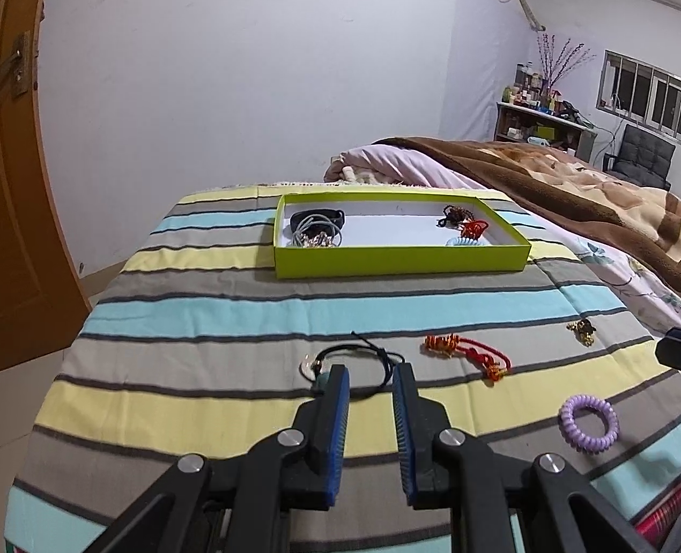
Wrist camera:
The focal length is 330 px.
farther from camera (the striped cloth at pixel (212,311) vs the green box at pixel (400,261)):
The green box.
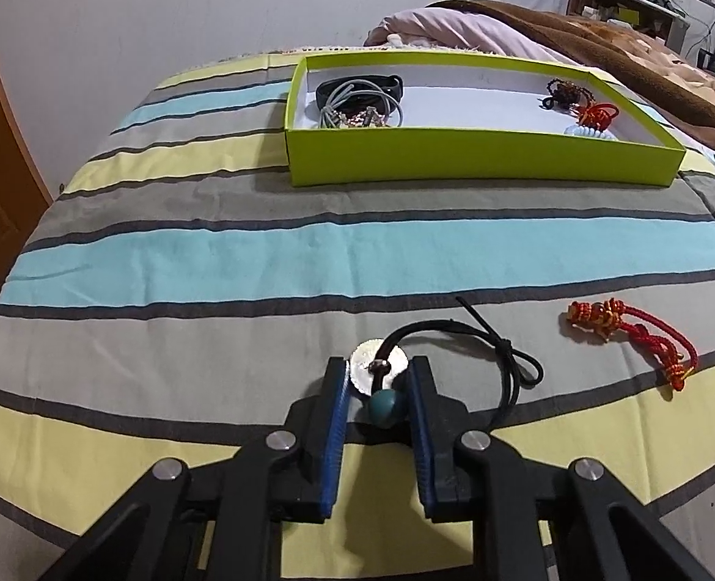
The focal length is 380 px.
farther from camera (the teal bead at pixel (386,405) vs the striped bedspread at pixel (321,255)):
The striped bedspread.
